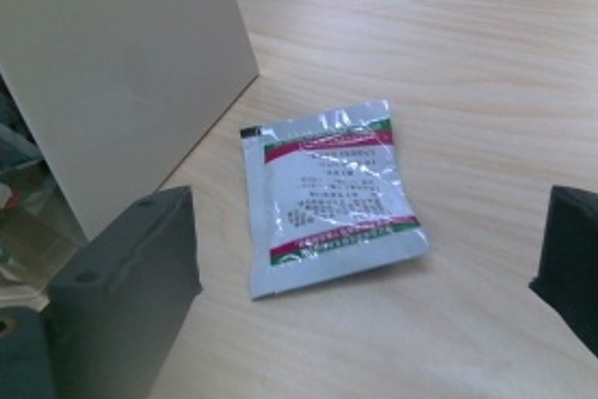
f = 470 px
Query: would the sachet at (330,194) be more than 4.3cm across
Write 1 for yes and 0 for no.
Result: 1
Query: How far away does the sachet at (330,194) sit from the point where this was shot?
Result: The sachet at (330,194) sits about 0.195m away.
